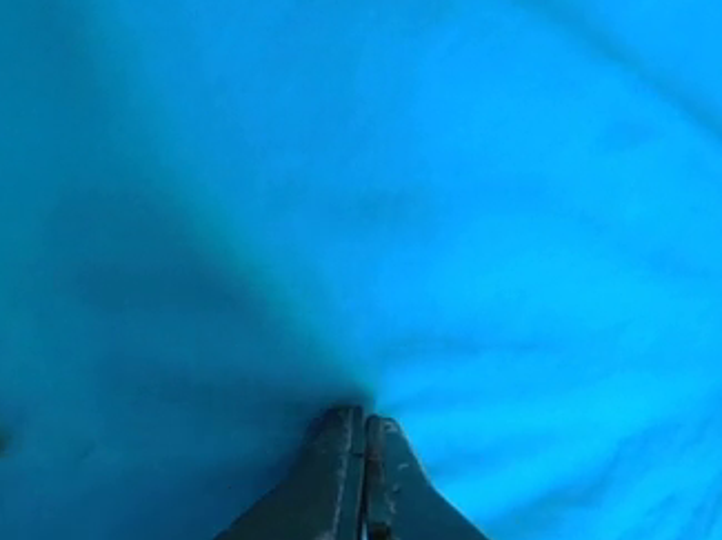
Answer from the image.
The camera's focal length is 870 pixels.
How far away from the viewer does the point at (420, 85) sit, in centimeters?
13.2 cm.
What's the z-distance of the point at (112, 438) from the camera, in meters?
0.123 m.
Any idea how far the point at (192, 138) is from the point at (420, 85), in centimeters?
3.7 cm.
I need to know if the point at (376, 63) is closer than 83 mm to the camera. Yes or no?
No.
